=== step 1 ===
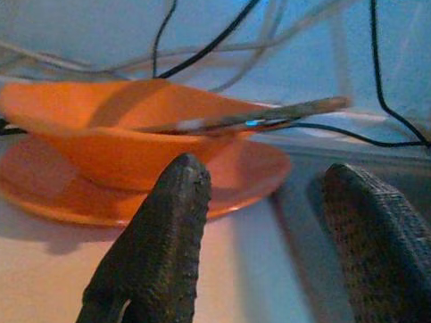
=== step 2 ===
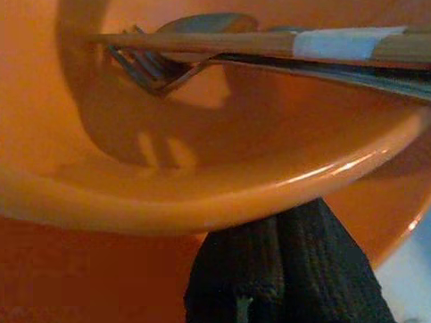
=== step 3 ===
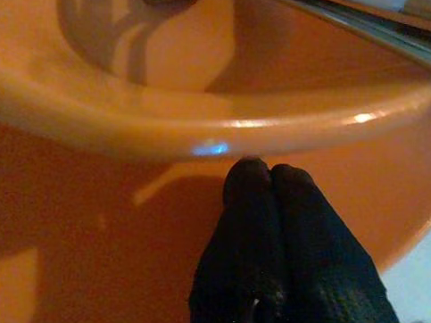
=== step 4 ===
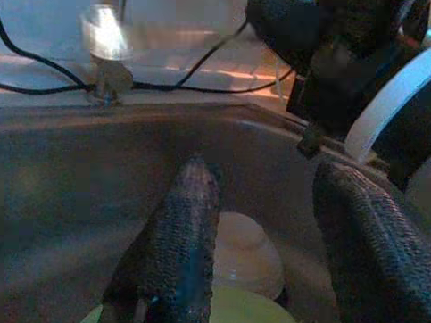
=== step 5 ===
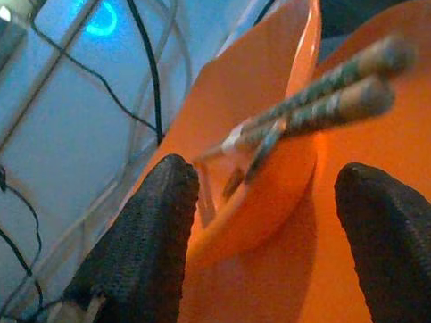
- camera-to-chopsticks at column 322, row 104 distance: 0.069 m
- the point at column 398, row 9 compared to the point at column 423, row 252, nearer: The point at column 423, row 252
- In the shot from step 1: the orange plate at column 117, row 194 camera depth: 0.261 m
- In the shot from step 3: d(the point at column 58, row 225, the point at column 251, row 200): 0.051 m
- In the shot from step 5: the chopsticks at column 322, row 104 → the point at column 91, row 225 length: 0.456 m
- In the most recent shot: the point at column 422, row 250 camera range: 0.062 m
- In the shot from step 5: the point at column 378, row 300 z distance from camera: 0.076 m
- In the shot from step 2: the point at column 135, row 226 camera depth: 0.060 m
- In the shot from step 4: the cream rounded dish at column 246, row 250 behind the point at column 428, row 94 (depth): 0.336 m
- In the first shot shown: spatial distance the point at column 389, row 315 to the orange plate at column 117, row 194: 0.222 m
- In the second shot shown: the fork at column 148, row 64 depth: 0.151 m
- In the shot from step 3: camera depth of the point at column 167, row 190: 0.104 m
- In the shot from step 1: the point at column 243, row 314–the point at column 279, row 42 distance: 0.339 m
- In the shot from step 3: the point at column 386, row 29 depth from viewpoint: 0.065 m
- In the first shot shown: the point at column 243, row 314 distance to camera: 0.182 m
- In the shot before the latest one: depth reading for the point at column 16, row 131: 0.342 m
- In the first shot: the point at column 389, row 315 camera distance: 0.063 m
